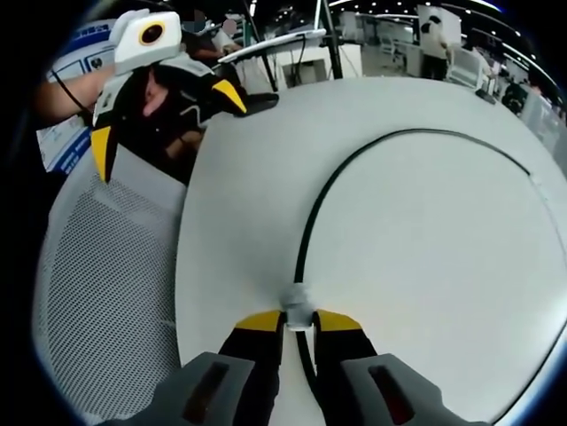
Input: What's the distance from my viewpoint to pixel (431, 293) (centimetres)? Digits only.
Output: 10.8
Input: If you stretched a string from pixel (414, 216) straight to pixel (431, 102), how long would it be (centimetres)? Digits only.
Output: 34.5
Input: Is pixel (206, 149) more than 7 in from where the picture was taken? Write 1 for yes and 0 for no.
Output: 1
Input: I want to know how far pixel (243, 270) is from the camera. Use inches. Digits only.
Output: 6.0
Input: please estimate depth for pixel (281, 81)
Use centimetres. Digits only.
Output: 134.9
